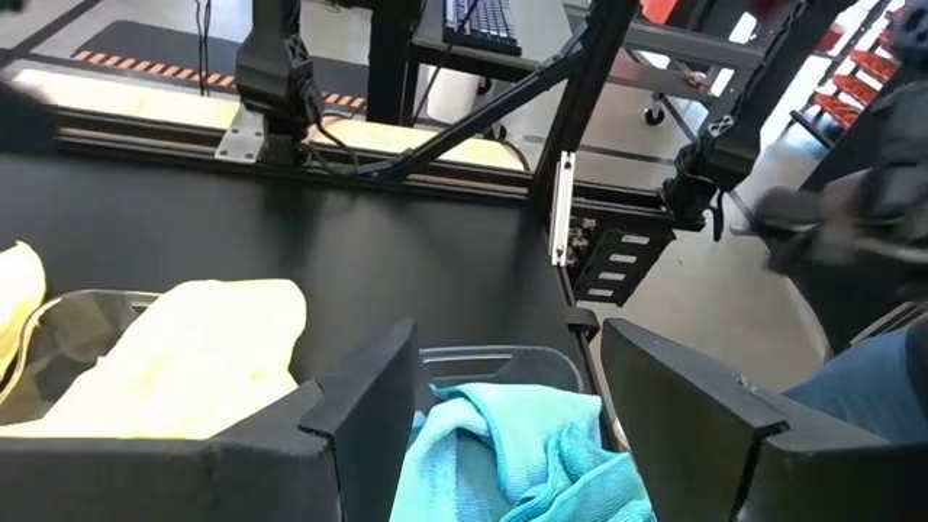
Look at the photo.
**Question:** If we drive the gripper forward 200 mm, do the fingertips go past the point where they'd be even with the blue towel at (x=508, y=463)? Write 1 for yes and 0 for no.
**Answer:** 1

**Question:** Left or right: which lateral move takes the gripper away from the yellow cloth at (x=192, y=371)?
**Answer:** Right

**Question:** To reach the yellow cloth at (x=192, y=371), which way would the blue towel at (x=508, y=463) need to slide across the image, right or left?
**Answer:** Left

